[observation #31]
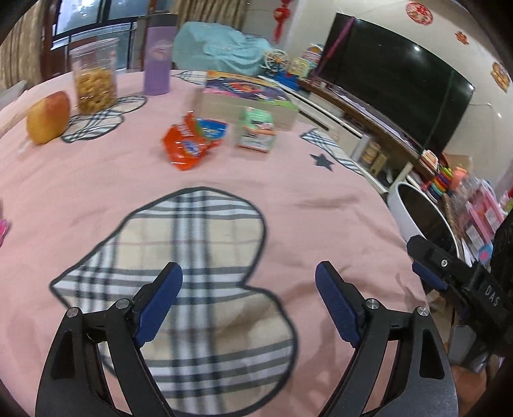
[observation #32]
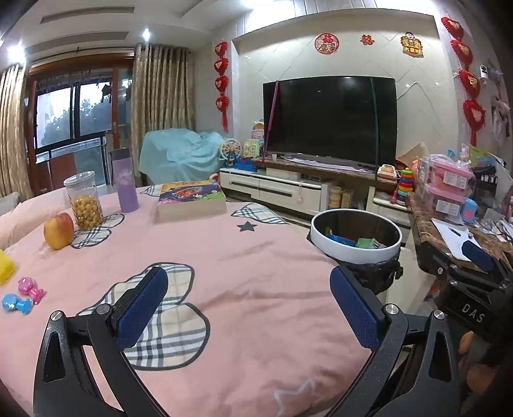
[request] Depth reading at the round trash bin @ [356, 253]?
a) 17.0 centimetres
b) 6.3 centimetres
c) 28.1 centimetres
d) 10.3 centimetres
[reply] c) 28.1 centimetres
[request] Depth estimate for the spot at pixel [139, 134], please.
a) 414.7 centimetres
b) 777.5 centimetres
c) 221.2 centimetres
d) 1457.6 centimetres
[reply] c) 221.2 centimetres
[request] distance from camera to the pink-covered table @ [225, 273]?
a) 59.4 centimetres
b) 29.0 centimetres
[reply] b) 29.0 centimetres
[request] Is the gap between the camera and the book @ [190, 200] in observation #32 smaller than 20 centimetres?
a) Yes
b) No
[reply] b) No
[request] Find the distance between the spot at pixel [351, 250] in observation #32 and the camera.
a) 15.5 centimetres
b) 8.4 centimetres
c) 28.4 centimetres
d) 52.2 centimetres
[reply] c) 28.4 centimetres
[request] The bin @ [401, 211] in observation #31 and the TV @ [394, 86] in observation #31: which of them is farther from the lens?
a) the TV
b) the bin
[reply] a) the TV
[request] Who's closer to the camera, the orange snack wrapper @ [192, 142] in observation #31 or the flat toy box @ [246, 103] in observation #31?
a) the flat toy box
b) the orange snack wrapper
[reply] b) the orange snack wrapper
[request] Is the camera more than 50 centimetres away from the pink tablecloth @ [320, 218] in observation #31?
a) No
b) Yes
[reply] a) No
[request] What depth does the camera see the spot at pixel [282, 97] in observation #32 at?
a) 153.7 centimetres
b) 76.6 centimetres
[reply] a) 153.7 centimetres
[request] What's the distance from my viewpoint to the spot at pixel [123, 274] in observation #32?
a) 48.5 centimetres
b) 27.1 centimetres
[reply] b) 27.1 centimetres
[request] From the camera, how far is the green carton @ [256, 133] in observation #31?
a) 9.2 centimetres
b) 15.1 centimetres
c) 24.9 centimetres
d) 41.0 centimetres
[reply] c) 24.9 centimetres
